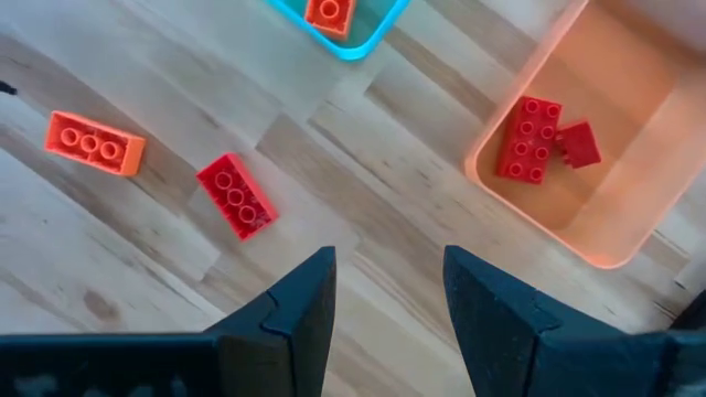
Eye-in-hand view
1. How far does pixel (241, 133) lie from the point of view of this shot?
298 millimeters.
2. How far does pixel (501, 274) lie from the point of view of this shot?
86 millimeters.
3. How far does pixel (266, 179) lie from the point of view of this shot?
302 millimeters.
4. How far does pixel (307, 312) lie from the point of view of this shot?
67 millimeters.
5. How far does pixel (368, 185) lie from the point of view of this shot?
301 millimeters.
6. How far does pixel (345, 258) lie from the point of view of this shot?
308 millimeters.
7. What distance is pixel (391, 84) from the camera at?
292 millimeters.
